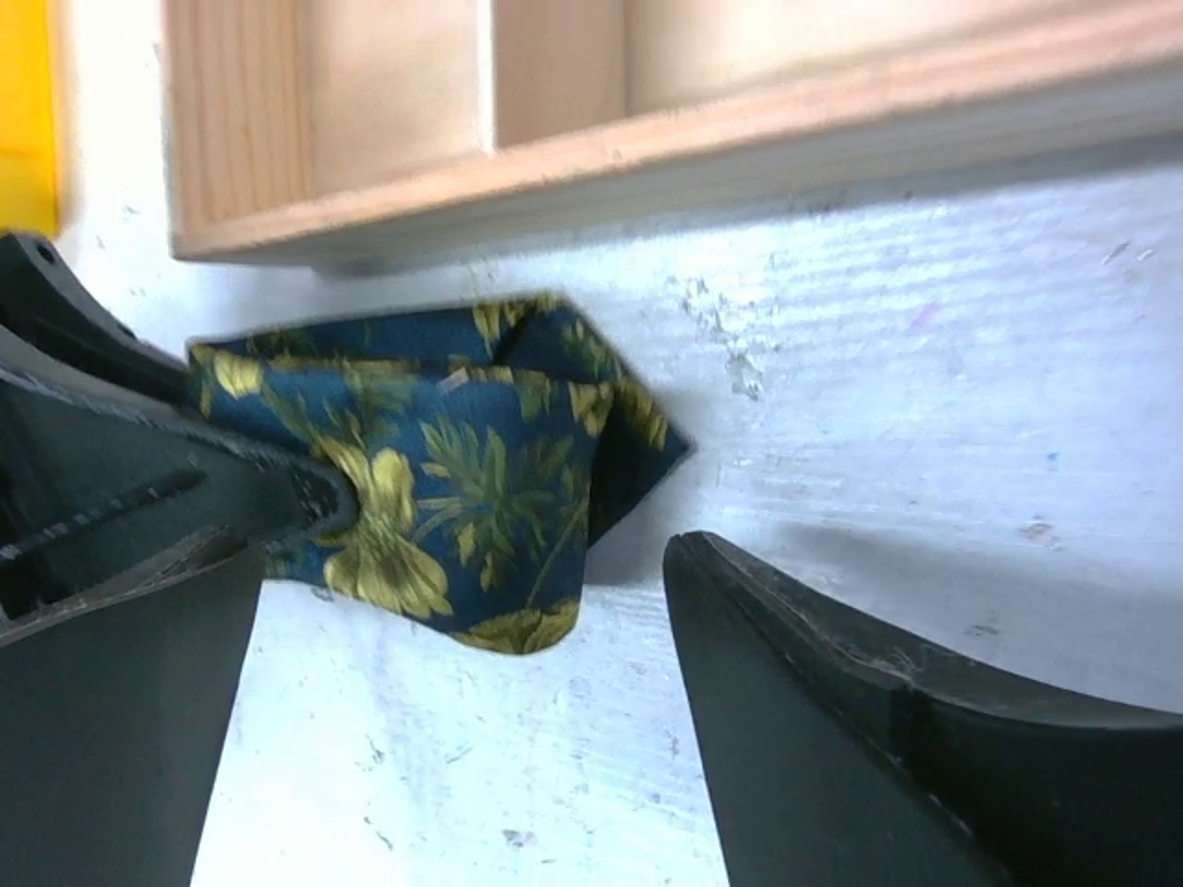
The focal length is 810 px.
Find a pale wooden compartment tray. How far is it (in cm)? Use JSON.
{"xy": [396, 128], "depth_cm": 21.8}
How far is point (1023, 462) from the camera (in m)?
0.137
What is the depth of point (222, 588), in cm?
13.0
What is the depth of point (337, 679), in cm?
26.7
